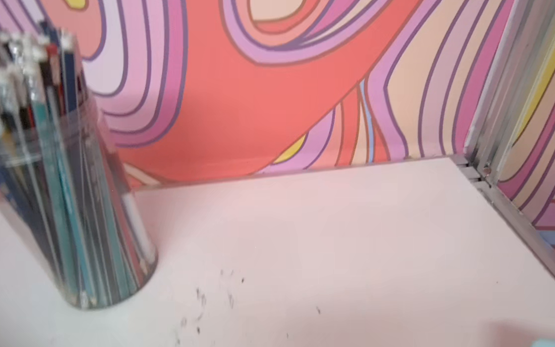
1. in the picture how much farther away point x=412, y=159 is than point x=496, y=258
It's 5.9 inches farther away.
2. How far back from point x=18, y=266 is point x=528, y=99 along the optical axis?
Estimated 2.8 inches.
3. What depth does the camera see point x=479, y=3 at?
Approximately 14.1 inches.
4. Estimate how far from the lens point x=227, y=1 is.
The depth is 13.5 inches.
5. How much is the distance from point x=496, y=258 to point x=227, y=1?
~13.1 inches
6. Depth reading at point x=448, y=171?
It's 15.4 inches away.
7. In three-dimensional space, how far apart are point x=479, y=3 and point x=412, y=159?
Around 6.6 inches.
8. how far is point x=448, y=171 from point x=528, y=99 in real life
~4.3 inches
